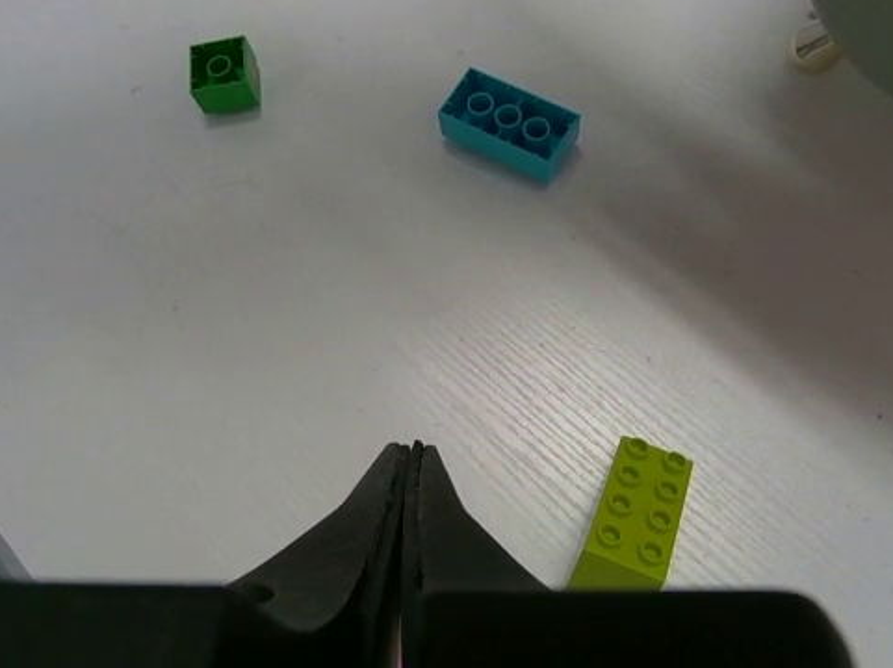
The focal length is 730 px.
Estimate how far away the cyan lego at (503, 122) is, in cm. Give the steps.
Physical size ≈ 6.7 cm
Opposite edges: (449, 98), (569, 152)
Size in pixels = sqrt((569 - 449)^2 + (152 - 98)^2) = 132 px
Distance from the camera = focal length * physical size / size in pixels = 730 * 6.7 / 132 = 37.1 cm
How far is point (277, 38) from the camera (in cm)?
41.7
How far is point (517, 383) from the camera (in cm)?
33.9
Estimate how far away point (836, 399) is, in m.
0.319
